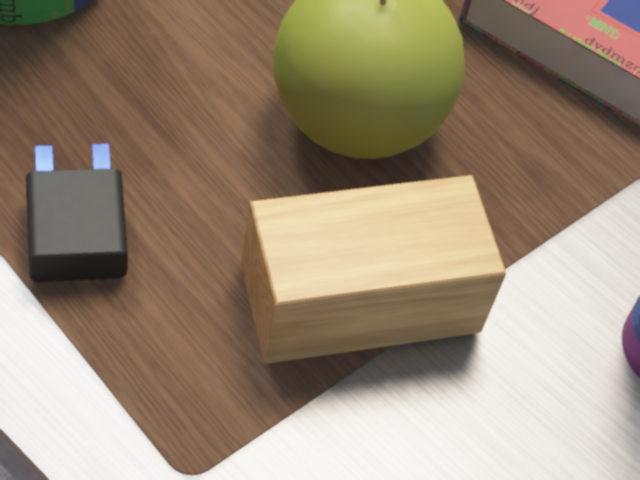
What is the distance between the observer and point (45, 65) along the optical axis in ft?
2.040

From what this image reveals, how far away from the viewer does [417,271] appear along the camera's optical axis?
53.5 cm

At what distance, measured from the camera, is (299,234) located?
53.8 cm

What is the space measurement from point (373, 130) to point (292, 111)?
35 millimetres

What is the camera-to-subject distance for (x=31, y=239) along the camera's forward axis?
55.3 centimetres

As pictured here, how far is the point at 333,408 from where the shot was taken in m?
0.552

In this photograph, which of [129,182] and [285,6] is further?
[285,6]

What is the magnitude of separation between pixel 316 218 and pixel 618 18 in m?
0.185

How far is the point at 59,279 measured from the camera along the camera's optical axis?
563mm

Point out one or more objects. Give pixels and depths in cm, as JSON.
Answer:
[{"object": "block", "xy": [369, 267], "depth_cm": 53.3}]

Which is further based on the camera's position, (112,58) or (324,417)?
(112,58)

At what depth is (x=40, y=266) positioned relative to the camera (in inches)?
21.81

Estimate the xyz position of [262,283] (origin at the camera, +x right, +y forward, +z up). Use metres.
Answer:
(-0.021, 0.540, -0.016)

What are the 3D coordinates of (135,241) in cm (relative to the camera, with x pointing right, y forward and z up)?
(-7.1, 57.9, -0.1)

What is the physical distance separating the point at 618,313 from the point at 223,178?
0.166 meters

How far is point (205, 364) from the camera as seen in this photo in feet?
1.815

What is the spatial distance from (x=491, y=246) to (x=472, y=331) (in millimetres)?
43
